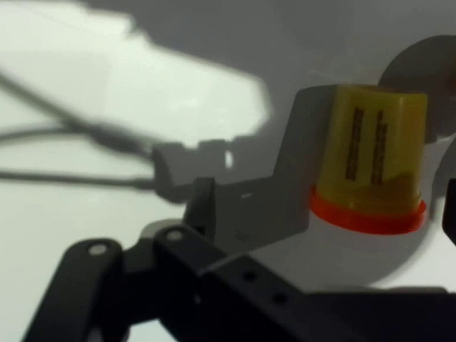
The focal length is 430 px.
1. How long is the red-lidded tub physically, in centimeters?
Roughly 5.8 centimeters.
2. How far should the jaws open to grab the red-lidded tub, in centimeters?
Something like 3.9 centimeters.
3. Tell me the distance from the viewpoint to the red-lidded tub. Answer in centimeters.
16.9 centimeters or so.
